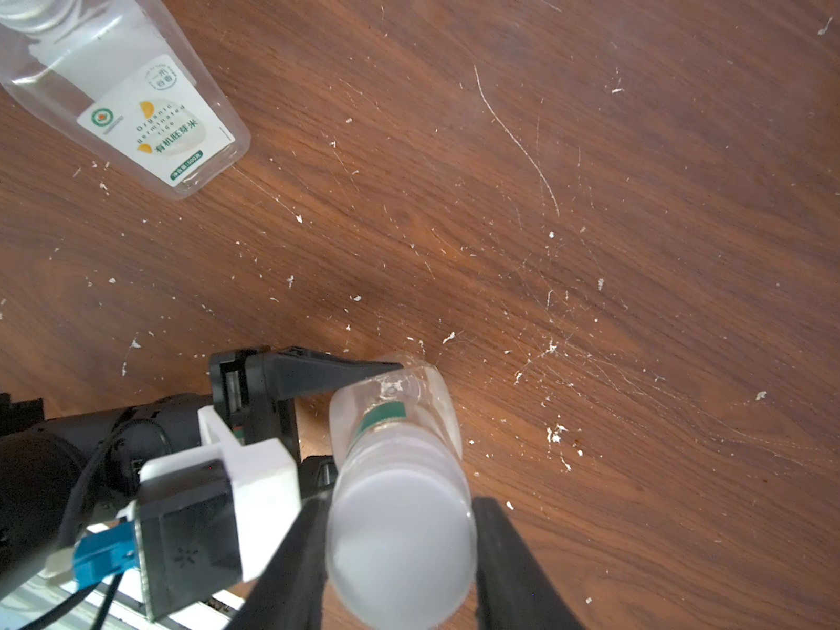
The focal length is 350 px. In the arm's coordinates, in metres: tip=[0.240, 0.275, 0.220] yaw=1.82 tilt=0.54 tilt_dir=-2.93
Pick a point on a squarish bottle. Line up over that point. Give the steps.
Squarish bottle: pixel (401, 530)
Spot straight below the gripper: (387, 518)
Gap right in the picture ≈ 0.002 m
Gap up in the picture ≈ 0.004 m
Picture right, in the arm's axes = (cos(yaw), sin(yaw)) = (cos(1.82), sin(1.82)) = (-0.247, 0.969)
Picture up, in the arm's axes = (-sin(yaw), cos(yaw)) = (-0.969, -0.247)
Move = gap right × picture right + gap up × picture up = 0.002 × (-0.247, 0.969) + 0.004 × (-0.969, -0.247) = (-0.004, 0.001) m
Goal = tip + move = (0.240, 0.275) + (-0.004, 0.001) = (0.236, 0.276) m
Length of the move = √((-0.004)² + 0.001²) = 0.004 m
Lined up already (within 0.02 m)? 0.004 < 0.02, so yes
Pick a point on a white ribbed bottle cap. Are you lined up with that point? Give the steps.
White ribbed bottle cap: pixel (40, 20)
Spot straight below the gripper: (387, 518)
Gap right in the picture ≈ -0.152 m
Gap up in the picture ≈ 0.175 m
Picture right, in the arm's axes = (cos(yaw), sin(yaw)) = (cos(1.82), sin(1.82)) = (-0.247, 0.969)
Picture up, in the arm's axes = (-sin(yaw), cos(yaw)) = (-0.969, -0.247)
Move = gap right × picture right + gap up × picture up = -0.152 × (-0.247, 0.969) + 0.175 × (-0.969, -0.247) = (-0.132, -0.191) m
Goal = tip + move = (0.240, 0.275) + (-0.132, -0.191) = (0.108, 0.084) m
Length of the move = √((-0.132)² + (-0.191)²) = 0.232 m
Lined up (within 0.02 m)? 0.232 ≥ 0.02, so no
